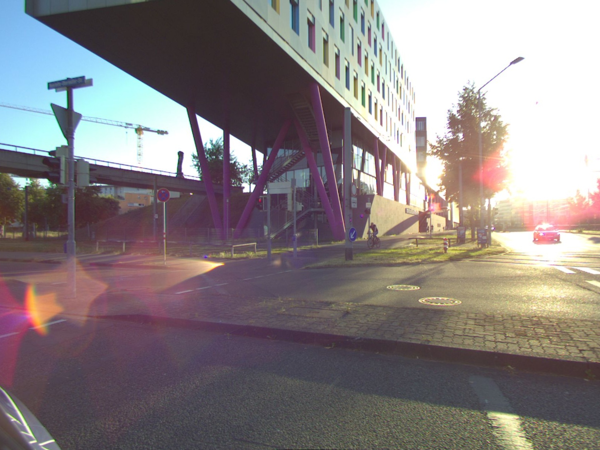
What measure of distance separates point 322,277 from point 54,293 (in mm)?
6252

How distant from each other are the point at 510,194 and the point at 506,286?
26719 mm

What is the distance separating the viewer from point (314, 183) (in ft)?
119

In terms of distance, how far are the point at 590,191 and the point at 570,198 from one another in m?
10.9

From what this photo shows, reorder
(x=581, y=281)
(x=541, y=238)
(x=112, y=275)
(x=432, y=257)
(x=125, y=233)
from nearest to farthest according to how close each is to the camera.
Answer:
(x=581, y=281)
(x=112, y=275)
(x=432, y=257)
(x=541, y=238)
(x=125, y=233)

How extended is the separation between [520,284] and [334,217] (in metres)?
25.0

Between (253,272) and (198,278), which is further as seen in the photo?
(253,272)

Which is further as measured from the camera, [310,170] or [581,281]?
[310,170]

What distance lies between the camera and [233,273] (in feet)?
40.9

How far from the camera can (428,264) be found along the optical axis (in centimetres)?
1316

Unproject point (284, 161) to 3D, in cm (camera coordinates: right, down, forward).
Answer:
(-169, -654, 4002)

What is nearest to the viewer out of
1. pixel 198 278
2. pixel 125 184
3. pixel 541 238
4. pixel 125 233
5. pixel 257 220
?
pixel 198 278

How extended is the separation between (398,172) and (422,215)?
23227 millimetres

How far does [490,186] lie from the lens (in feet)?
99.3

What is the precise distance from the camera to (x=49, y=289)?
8.82 m

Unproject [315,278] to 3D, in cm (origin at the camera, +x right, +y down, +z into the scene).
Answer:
(45, 143, 1037)

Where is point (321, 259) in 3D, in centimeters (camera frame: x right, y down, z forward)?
(104, 155, 1743)

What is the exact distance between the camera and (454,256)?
51.0 ft

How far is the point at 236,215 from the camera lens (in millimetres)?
47737

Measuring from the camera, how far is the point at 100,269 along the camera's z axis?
596 inches

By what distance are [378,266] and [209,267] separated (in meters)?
7.20

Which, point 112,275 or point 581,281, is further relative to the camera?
point 112,275

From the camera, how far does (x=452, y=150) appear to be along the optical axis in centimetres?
3099
